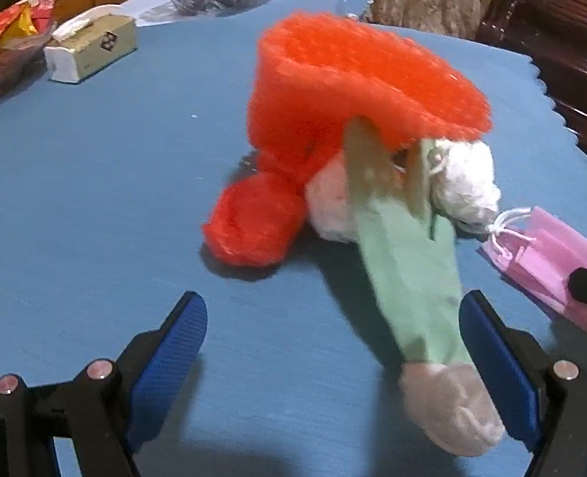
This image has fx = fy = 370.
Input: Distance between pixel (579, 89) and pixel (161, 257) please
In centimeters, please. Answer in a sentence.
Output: Pixel (161, 257) lies at a distance from pixel (579, 89) of about 133.5 centimeters.
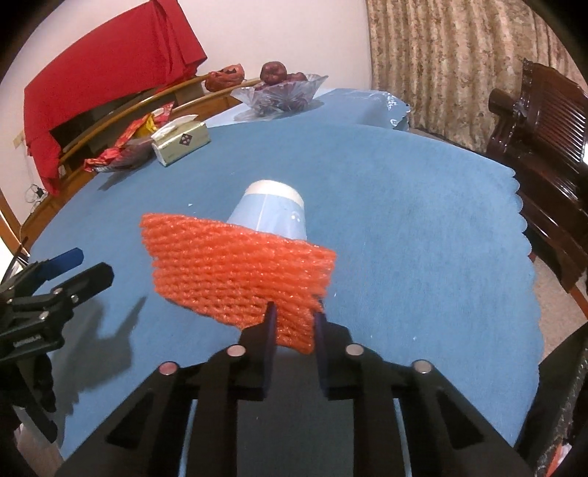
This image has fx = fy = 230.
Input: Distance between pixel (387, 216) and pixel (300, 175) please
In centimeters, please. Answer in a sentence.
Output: Pixel (300, 175) lies at a distance from pixel (387, 216) of about 11.9 centimeters.
